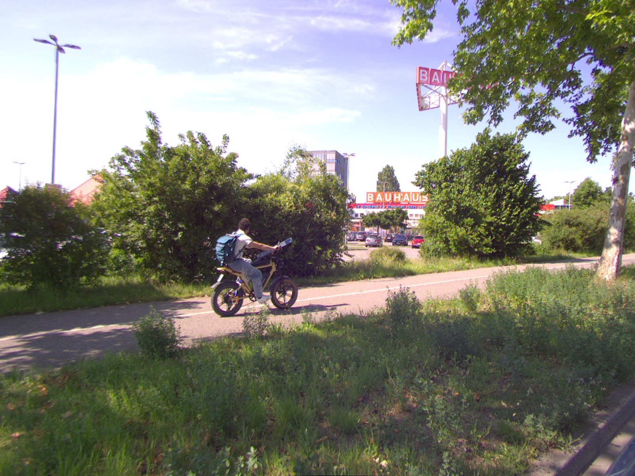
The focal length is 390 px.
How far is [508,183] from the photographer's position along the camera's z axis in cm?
1861

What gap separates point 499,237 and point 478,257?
204 cm

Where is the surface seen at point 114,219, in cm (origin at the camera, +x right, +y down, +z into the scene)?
(-517, -47, 1034)

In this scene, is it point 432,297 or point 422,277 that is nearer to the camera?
point 432,297

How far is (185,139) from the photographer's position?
444 inches

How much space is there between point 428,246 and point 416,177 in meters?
5.33

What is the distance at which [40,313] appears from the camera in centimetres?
720

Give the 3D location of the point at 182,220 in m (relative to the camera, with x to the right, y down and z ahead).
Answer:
(-3.19, -0.40, 9.54)

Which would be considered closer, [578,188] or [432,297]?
[432,297]

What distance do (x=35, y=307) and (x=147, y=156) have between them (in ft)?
12.8

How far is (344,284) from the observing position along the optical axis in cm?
1091

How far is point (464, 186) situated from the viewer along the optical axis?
20.1m

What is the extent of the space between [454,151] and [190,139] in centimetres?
1564

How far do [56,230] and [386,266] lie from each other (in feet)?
33.2

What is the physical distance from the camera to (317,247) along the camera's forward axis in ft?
37.6

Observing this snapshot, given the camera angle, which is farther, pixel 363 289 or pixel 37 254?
pixel 363 289

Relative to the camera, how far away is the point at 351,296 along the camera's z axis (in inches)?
345

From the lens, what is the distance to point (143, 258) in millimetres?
10162

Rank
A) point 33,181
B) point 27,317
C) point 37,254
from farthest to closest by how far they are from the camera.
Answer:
point 33,181, point 37,254, point 27,317

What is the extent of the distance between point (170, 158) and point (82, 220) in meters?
2.47

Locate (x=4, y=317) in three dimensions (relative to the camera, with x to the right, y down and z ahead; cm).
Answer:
(-524, 128, 690)

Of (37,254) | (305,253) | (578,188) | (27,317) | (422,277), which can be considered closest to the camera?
(27,317)

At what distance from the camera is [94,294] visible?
8.20m
